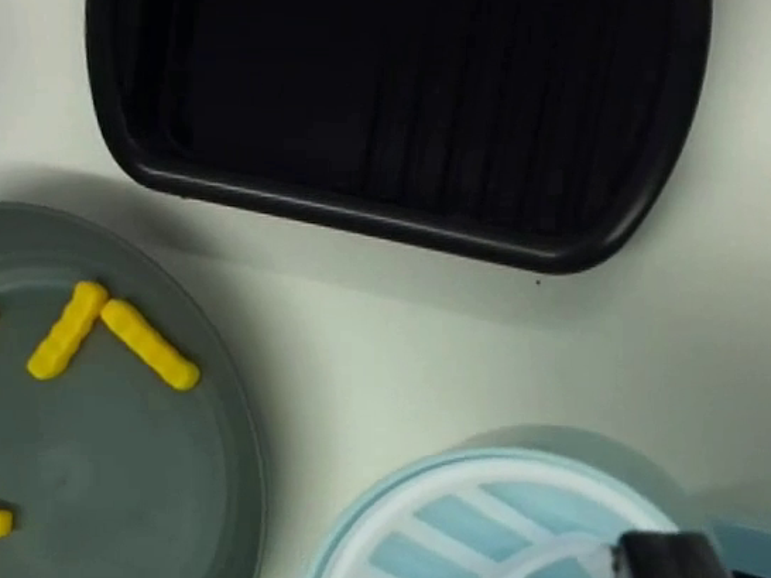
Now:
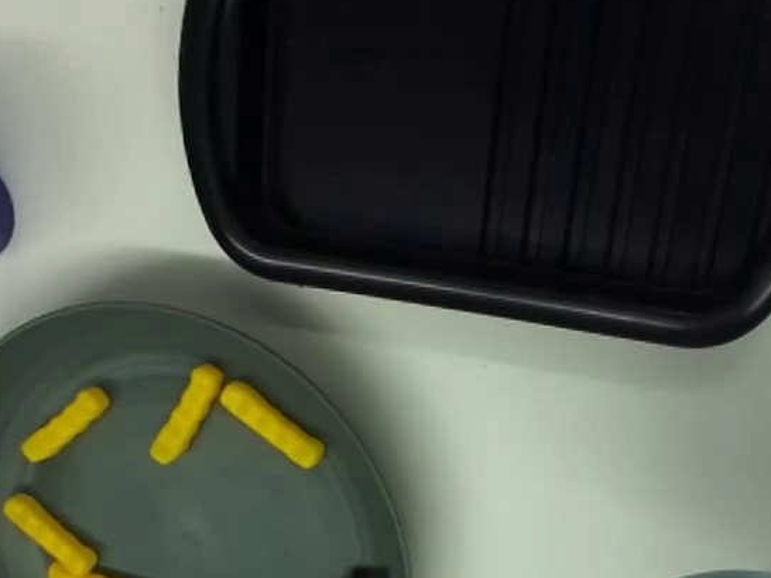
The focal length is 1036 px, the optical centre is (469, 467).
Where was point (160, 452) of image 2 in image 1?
[37, 367]
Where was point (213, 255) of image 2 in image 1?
[112, 173]
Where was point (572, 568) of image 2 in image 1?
hidden
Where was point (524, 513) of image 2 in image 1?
[391, 449]
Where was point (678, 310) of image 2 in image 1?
[543, 235]
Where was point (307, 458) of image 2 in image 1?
[181, 380]
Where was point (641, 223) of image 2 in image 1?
[517, 156]
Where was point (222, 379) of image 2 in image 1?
[105, 296]
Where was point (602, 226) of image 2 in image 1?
[480, 157]
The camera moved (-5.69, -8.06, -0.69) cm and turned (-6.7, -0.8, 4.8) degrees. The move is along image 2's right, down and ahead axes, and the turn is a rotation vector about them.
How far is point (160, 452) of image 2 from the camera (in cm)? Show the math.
Same point in image 1: (37, 367)
Lens distortion: small
With the camera's turn undone = (37, 367) rotated by (6.7, 0.8, -4.8) degrees = (35, 280)
Shift in y = 280 - 452 = -172 px
Pixels from centre = 280 - 467 = -187 px
Depth = (focal length * move down - pixels from centre * move ahead) / shift = (1036 * (-8.06) - (-187) * (-0.69)) / (-172) = (-8350.16 - 129.03) / (-172) = -8479.19 / (-172) = 49.3 cm
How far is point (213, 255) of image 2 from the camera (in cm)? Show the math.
Same point in image 1: (112, 173)
Lens distortion: small
With the camera's turn undone = (112, 173) rotated by (6.7, 0.8, -4.8) degrees = (85, 71)
Shift in y = 71 - 255 = -184 px
Pixels from centre = 71 - 467 = -396 px
Depth = (focal length * move down - pixels from centre * move ahead) / shift = (1036 * (-8.06) - (-396) * (-0.69)) / (-184) = (-8350.16 - 273.24) / (-184) = -8623.4 / (-184) = 46.9 cm
